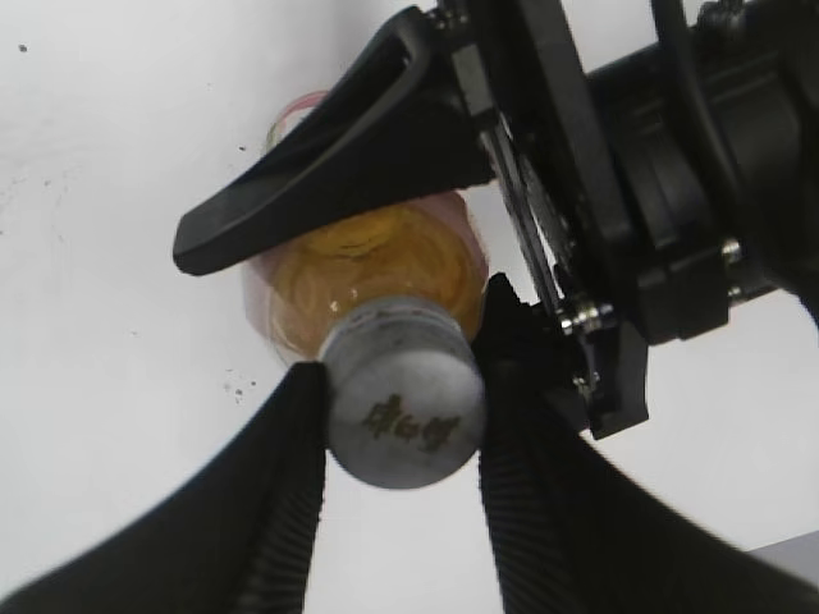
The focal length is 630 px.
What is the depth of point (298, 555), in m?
0.097
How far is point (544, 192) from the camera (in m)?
0.146
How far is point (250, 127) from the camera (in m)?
0.295
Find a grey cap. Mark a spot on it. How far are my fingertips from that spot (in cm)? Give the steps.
Where the fingertips would meet: pixel (406, 415), depth ≈ 12.1 cm
Grey cap: pixel (403, 409), depth ≈ 10.8 cm
Forward = object depth − fingertip depth = 10.8 − 12.1 = -1.3 cm
Right of the fingertips ≈ 0.0 cm
Down from the fingertips ≈ -0.4 cm
Total distance = √(forward² + right² + down²) = √((-1.3)² + 0.0² + (-0.4)²) = 1.4 cm
